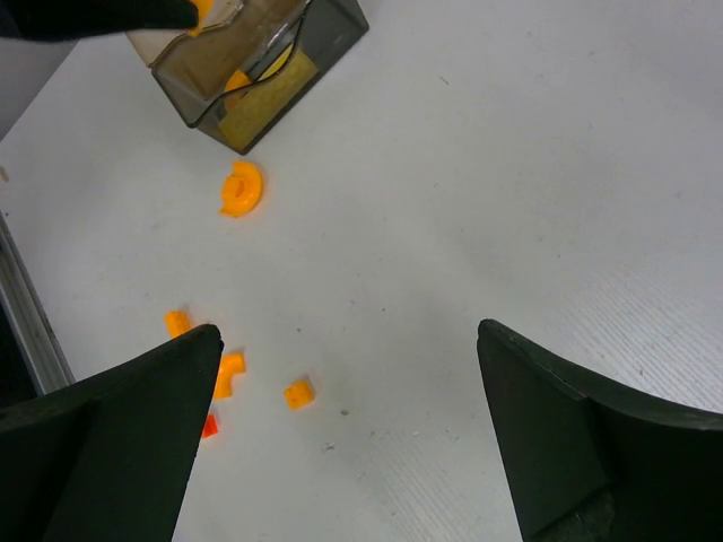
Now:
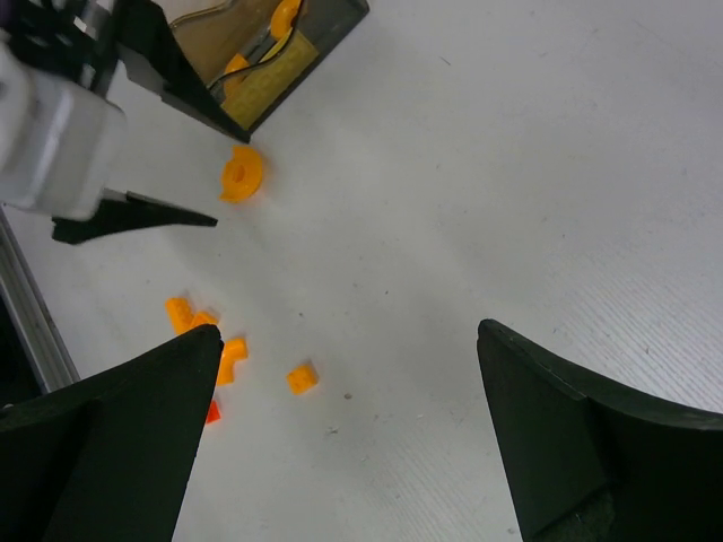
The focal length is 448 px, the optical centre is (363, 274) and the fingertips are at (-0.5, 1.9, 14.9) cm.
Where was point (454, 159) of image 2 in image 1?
[452, 177]
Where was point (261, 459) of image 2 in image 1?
[258, 474]
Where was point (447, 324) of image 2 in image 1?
[443, 342]
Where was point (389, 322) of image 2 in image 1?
[385, 339]
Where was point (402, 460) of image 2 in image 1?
[398, 477]
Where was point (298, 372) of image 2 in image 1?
[296, 387]
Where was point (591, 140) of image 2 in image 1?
[586, 160]
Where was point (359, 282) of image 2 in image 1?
[356, 299]
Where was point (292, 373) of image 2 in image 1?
[289, 388]
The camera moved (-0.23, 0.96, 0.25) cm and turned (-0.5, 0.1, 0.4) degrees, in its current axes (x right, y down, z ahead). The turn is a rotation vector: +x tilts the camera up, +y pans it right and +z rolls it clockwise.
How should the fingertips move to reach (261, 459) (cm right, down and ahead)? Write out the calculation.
Same point in image 1: (258, 474)
Lens distortion: small, but the shift is too small to rely on once the turn is undone
Depth: about 33.2 cm
Right of the camera = (x - centre x) * depth / focal length = (261 - 363) * 33.2 / 448 = -7.6 cm
Down from the camera = (y - centre y) * depth / focal length = (459 - 274) * 33.2 / 448 = 13.7 cm
Offset = (right, down, depth) - fingertips = (-7.6, 13.7, 33.2) - (-0.5, 1.9, 14.9) = (-7.1, 11.8, 18.3) cm
Between the fingers? no
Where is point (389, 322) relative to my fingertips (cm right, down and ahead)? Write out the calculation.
Same point in image 1: (385, 339)
Lens distortion: small
Corrected for the turn = (385, 339) rotated by (0.5, -0.1, -0.4) degrees = (385, 335)
Disparity in y = 335 - 322 = 13 px
Pixels from centre = 335 - 274 = 61 px
Depth = (focal length * move down - pixels from centre * move ahead) / disparity = (448 * 0.96 - 61 * 0.25) / 13 = (430.08 - 15.25) / 13 = 414.83 / 13 = 31.9 cm
Right of the camera = (x - centre x) * depth / focal length = (389 - 363) * 31.9 / 448 = 1.9 cm
Down from the camera = (y - centre y) * depth / focal length = (322 - 274) * 31.9 / 448 = 3.4 cm
Offset = (right, down, depth) - fingertips = (1.9, 3.4, 31.9) - (-0.5, 1.9, 14.9) = (2.4, 1.5, 17.0) cm
Between the fingers? no
